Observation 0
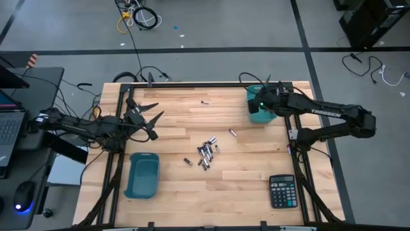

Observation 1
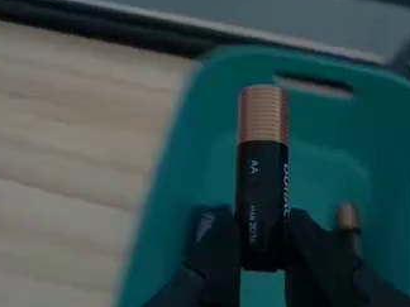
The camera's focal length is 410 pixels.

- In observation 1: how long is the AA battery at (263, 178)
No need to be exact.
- Roughly 2 in.
